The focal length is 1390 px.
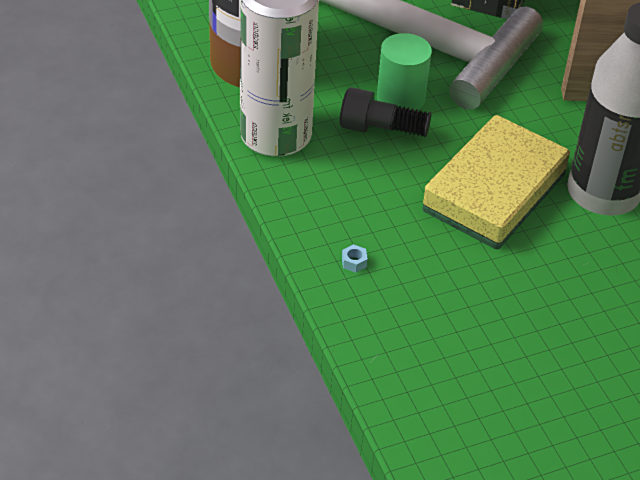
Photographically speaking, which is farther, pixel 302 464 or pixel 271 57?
pixel 302 464

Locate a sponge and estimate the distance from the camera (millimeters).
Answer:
(495,181), 971 millimeters

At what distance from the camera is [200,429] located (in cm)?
173.1

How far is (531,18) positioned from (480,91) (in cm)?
9.8

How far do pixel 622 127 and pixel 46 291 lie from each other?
1116 millimetres

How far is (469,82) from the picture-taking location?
104.1 cm

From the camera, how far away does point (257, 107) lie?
3.215 feet

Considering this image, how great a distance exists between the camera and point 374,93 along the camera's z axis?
103.4 centimetres

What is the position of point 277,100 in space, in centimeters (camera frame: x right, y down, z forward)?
(-3.0, -9.8, 97.0)

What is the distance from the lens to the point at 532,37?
1.10 metres

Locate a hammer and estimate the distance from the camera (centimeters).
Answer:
(456, 41), 108.4 centimeters

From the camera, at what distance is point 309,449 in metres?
1.72

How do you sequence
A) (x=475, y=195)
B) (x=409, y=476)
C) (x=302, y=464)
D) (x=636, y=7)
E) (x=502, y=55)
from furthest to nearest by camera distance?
(x=302, y=464)
(x=502, y=55)
(x=475, y=195)
(x=636, y=7)
(x=409, y=476)

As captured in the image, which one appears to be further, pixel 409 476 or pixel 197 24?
pixel 197 24

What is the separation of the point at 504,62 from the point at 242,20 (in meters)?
0.23

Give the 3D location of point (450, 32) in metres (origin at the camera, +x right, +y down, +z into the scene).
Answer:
(0.102, -0.162, 1.086)

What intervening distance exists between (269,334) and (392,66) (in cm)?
86.3

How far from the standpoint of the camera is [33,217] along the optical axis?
1969mm

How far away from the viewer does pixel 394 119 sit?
40.19 inches
